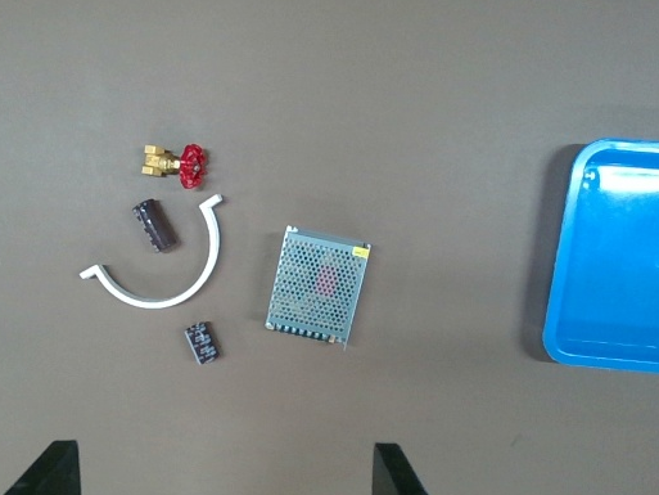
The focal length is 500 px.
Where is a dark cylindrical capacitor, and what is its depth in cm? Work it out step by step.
Pixel: (148, 212)
Opposite edges: (144, 202), (167, 248)
Span in pixels = sqrt((167 - 144)**2 + (248 - 202)**2) = 51 px
True span ~ 6.1 cm
Depth = focal length * true span / span in pixels = 500 * 6.1 / 51 = 59.8 cm
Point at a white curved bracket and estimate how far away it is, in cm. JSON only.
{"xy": [96, 270], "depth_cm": 61.2}
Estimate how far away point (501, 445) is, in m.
0.643
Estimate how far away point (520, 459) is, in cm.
64.4
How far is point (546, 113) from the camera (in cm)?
57.9
